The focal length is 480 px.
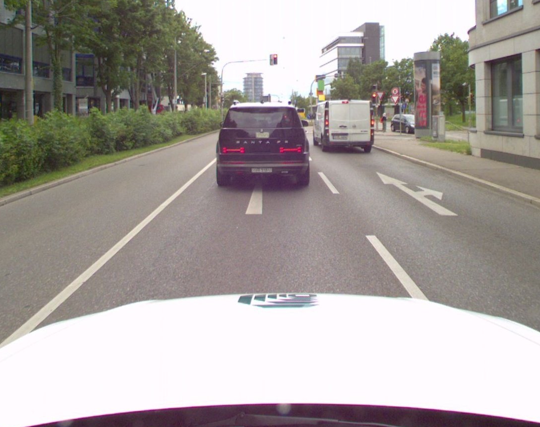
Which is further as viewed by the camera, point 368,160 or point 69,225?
point 368,160

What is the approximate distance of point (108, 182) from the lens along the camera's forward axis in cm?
1110

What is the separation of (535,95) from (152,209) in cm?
900

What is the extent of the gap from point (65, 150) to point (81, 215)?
5.67m

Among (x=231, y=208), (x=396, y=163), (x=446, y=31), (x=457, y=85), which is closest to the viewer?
(x=231, y=208)

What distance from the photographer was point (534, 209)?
746 centimetres

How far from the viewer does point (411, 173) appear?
11562 mm

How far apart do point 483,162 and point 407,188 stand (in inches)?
167

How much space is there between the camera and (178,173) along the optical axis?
1206 centimetres

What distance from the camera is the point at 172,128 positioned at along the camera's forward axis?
2546 centimetres

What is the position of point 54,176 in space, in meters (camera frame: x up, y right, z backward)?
(0.91, -5.13, -11.59)

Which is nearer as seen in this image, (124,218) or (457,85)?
(124,218)

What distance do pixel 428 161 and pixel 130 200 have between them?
8.13 meters

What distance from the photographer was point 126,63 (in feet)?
110

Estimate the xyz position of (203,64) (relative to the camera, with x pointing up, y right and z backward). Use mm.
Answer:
(19369, -8861, -61654)

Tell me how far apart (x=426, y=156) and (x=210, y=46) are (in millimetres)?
61941

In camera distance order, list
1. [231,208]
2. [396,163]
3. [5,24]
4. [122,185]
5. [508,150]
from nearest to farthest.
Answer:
[231,208], [122,185], [508,150], [396,163], [5,24]

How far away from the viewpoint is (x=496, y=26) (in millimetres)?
12350

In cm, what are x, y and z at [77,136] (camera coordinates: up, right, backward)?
(226, -571, -1415)

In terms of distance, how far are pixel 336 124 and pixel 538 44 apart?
7.65 metres

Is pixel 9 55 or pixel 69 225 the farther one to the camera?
pixel 9 55

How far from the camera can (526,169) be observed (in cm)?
1084

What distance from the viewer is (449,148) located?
56.3ft
